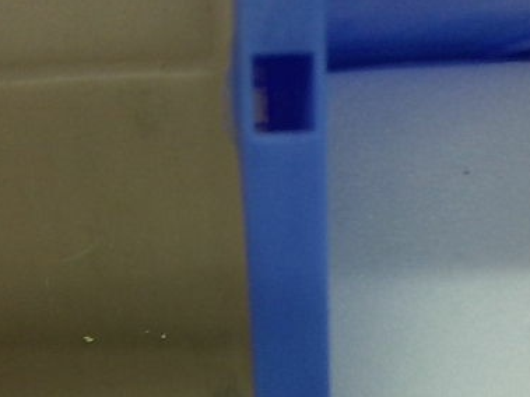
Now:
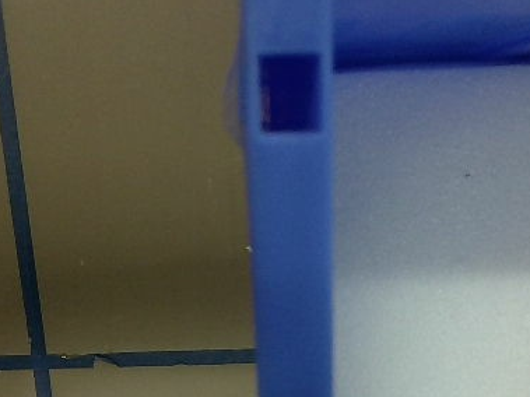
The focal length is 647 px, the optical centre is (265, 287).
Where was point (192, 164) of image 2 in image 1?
[30, 260]
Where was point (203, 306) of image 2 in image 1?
[51, 390]
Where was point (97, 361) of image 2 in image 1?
out of view
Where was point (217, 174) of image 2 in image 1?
[54, 268]
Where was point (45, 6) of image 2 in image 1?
out of view
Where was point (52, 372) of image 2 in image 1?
out of view
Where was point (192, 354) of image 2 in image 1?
out of view
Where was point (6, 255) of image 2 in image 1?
out of view
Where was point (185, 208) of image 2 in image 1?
[27, 301]
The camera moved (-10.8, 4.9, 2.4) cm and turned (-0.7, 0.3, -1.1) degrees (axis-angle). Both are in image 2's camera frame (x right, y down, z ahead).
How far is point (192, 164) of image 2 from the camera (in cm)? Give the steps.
Same point in image 1: (30, 260)
Lens distortion: small
Corrected for the turn = (30, 260) rotated by (0.7, -0.3, 1.1) degrees = (27, 247)
Shift in x = 27 - 192 = -165 px
Pixels from centre = 27 - 265 = -238 px
Depth = (focal length × move right - pixels from centre × move ahead) / shift = (647 × (-10.8) - (-238) × 2.4) / (-165) = (-6987.6 - (-571.2)) / (-165) = -6416.4 / (-165) = 38.9 cm
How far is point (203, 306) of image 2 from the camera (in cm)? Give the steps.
Same point in image 1: (51, 390)
Lens distortion: small
Corrected for the turn = (51, 390) rotated by (0.7, -0.3, 1.1) degrees = (46, 378)
Shift in x = 46 - 203 = -157 px
Pixels from centre = 46 - 265 = -219 px
Depth = (focal length × move right - pixels from centre × move ahead) / shift = (647 × (-10.8) - (-219) × 2.4) / (-157) = (-6987.6 - (-525.6)) / (-157) = -6462 / (-157) = 41.2 cm
